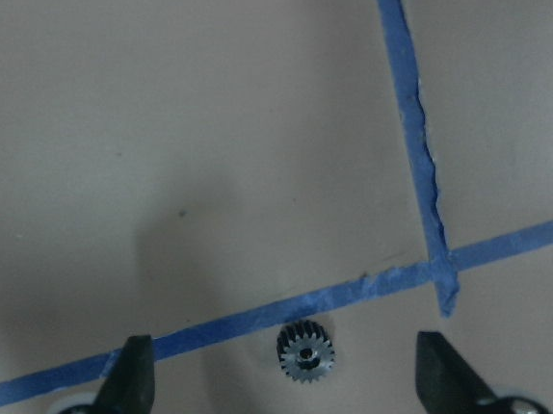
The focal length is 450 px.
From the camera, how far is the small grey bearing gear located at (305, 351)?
approximately 17.7 cm
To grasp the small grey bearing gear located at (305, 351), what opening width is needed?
approximately 2.1 cm
